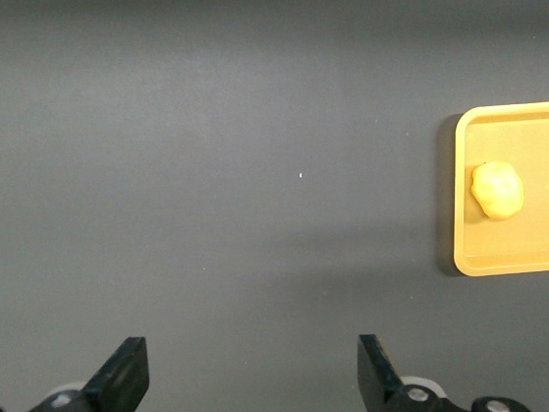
Based on this photo, what's the distance between the point at (405, 8) and the point at (463, 162), in inches? 9.7 in
Distance of the point at (463, 162) from the lens, in inches? 22.5 in
Depth estimate for the point at (114, 161), please. Report lengths in inches. 23.6 in
